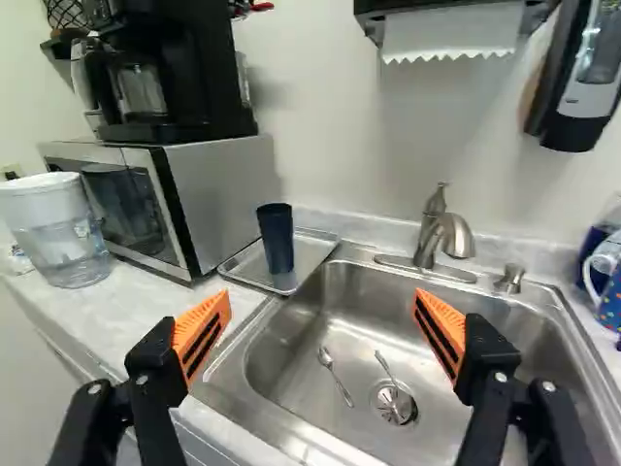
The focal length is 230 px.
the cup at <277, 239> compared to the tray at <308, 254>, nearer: The cup.
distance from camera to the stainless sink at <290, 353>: 56.4 centimeters.
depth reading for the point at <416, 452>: 44.2 centimeters.
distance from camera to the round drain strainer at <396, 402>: 52.7 centimeters.
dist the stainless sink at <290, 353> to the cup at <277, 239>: 28.1 centimeters.
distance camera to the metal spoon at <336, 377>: 57.2 centimeters.
